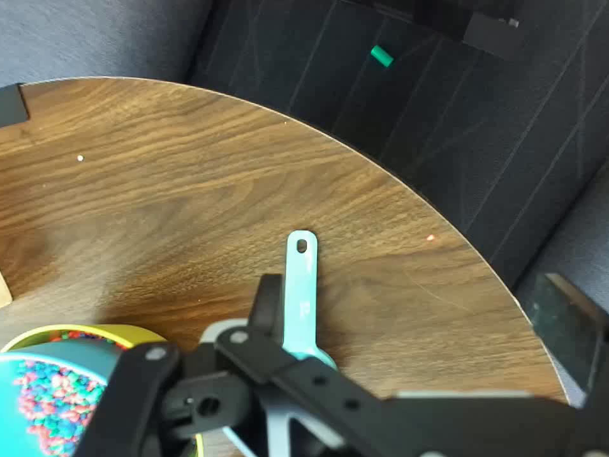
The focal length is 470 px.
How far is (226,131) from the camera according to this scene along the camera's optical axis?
1.116 feet

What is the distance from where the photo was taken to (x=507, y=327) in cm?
33.1

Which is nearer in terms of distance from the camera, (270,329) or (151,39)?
(270,329)

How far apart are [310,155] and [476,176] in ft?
3.49

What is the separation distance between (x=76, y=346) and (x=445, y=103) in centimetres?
115.9

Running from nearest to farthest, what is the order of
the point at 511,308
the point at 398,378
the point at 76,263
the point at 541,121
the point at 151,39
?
the point at 511,308, the point at 398,378, the point at 76,263, the point at 151,39, the point at 541,121

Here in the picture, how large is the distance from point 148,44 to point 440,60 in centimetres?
73.8

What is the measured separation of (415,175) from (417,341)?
1.03 meters

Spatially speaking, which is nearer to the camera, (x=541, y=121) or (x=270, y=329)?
(x=270, y=329)

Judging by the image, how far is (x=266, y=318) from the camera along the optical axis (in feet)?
0.42

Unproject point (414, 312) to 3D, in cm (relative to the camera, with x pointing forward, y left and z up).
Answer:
(34.2, -8.2, -6.2)

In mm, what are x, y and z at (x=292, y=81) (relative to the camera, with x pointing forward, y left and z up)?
(1350, 34, 422)

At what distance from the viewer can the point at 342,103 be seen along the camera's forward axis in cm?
132.8

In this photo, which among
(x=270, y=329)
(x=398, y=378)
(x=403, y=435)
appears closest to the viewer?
(x=403, y=435)

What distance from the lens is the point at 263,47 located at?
1347 mm

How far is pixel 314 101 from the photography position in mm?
1347

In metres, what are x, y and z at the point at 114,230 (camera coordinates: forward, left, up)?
(0.378, 0.150, -0.001)

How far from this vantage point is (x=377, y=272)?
0.34 m

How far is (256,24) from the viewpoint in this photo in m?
1.34

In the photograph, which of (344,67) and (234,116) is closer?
(234,116)

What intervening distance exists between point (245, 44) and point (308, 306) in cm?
118.8

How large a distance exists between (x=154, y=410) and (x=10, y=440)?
35.7cm

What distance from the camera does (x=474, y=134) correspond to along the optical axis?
1259mm
